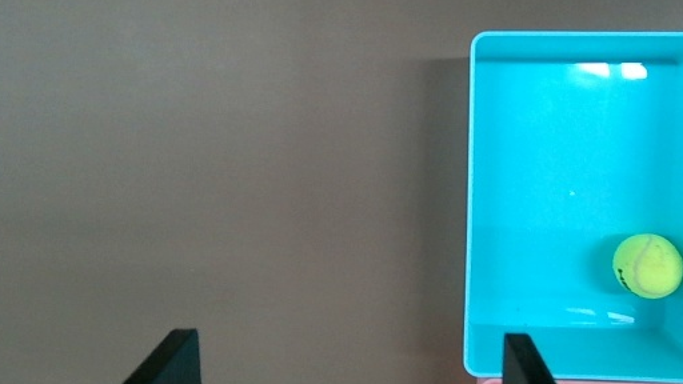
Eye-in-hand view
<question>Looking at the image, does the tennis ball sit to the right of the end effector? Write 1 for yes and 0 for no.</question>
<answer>1</answer>
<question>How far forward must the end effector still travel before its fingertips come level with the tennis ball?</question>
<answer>13.3 inches.</answer>
